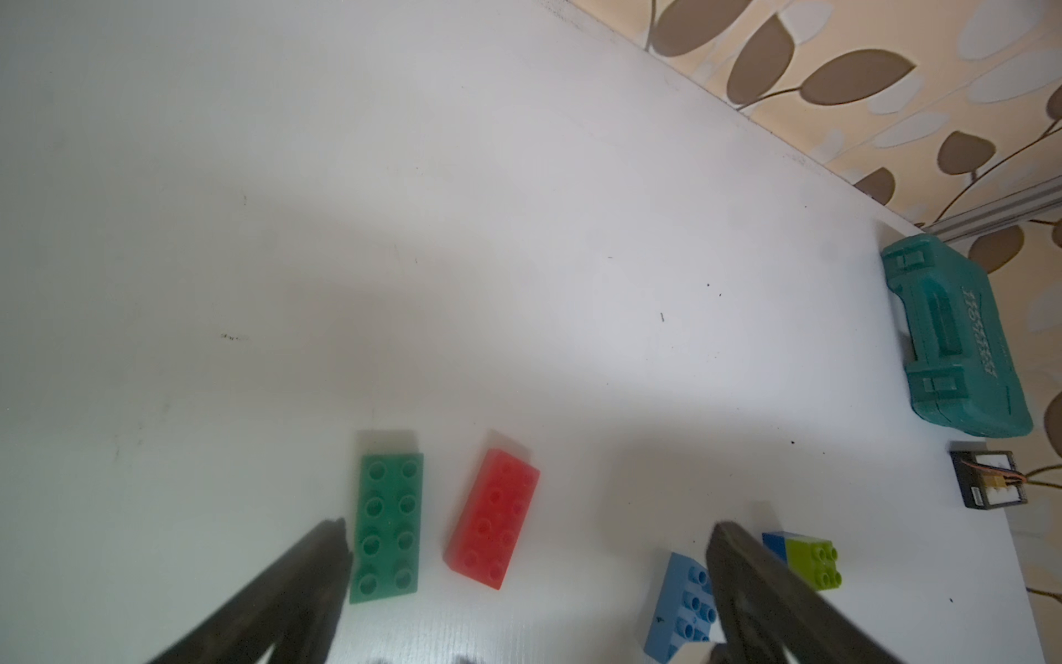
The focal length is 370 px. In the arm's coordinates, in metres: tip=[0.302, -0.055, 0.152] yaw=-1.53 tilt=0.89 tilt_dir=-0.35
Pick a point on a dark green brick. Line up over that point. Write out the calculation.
Dark green brick: pixel (388, 526)
Where the gripper would land: (423, 499)
Error right in the picture ≈ -0.020 m
Error up in the picture ≈ -0.010 m
Picture right, in the arm's axes = (cos(yaw), sin(yaw)) = (cos(-1.53), sin(-1.53)) = (0.041, -0.999)
Picture up, in the arm's axes = (-sin(yaw), cos(yaw)) = (0.999, 0.041)
Move = error right * picture right + error up * picture up = -0.020 * (0.041, -0.999) + (-0.010) * (0.999, 0.041) = (-0.011, 0.020) m
Goal = tip + move = (0.302, -0.055) + (-0.011, 0.020) = (0.291, -0.035) m
Length of the move = sqrt((-0.011)^2 + 0.020^2) = 0.023 m
Lined up already (within 0.02 m)? 0.023 >= 0.02, so no
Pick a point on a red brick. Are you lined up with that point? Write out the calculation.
Red brick: pixel (494, 518)
Where the gripper would land: (423, 499)
Error right in the picture ≈ 0.036 m
Error up in the picture ≈ -0.008 m
Picture right, in the arm's axes = (cos(yaw), sin(yaw)) = (cos(-1.53), sin(-1.53)) = (0.041, -0.999)
Picture up, in the arm's axes = (-sin(yaw), cos(yaw)) = (0.999, 0.041)
Move = error right * picture right + error up * picture up = 0.036 * (0.041, -0.999) + (-0.008) * (0.999, 0.041) = (-0.007, -0.036) m
Goal = tip + move = (0.302, -0.055) + (-0.007, -0.036) = (0.295, -0.091) m
Length of the move = sqrt((-0.007)^2 + (-0.036)^2) = 0.037 m
Lined up (within 0.02 m)? 0.037 >= 0.02, so no
